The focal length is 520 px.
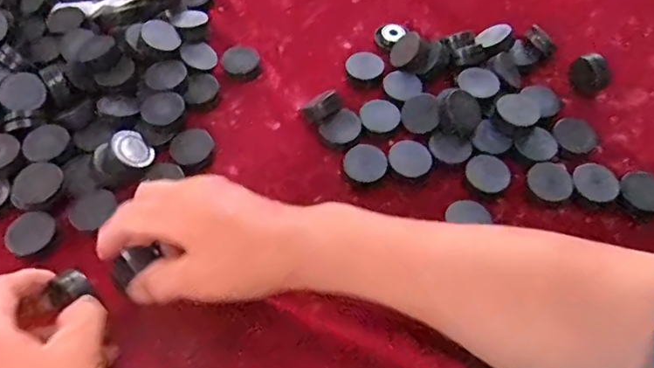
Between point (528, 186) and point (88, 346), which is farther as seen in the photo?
point (528, 186)

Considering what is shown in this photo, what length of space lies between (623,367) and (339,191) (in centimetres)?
20.5

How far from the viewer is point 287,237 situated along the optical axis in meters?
0.309

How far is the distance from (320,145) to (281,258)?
0.124m

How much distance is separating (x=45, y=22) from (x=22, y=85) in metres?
0.088

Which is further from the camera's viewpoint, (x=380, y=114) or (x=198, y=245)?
(x=380, y=114)

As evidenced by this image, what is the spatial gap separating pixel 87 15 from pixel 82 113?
0.119 m

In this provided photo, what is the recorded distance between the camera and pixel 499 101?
0.407 m

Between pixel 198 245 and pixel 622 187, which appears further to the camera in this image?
pixel 622 187

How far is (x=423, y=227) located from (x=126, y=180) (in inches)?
8.64

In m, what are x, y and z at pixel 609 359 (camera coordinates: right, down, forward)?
(0.154, 0.095, 0.286)

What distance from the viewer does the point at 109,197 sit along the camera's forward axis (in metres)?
0.378

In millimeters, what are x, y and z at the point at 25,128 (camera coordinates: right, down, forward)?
(-227, -43, 392)

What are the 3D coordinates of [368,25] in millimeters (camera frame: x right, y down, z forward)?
(41, -151, 487)

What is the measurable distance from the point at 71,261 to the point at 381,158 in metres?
0.229

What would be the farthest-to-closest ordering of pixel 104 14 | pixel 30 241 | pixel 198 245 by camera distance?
pixel 104 14
pixel 30 241
pixel 198 245

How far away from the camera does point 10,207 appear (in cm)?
37.6

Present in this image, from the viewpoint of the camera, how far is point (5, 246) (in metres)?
0.360

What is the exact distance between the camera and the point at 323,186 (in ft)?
1.280

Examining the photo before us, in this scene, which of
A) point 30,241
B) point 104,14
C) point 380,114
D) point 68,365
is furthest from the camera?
point 104,14

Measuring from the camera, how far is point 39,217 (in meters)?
0.369

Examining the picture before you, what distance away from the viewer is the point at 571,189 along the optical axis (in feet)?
1.245

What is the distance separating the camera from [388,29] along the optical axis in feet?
1.530
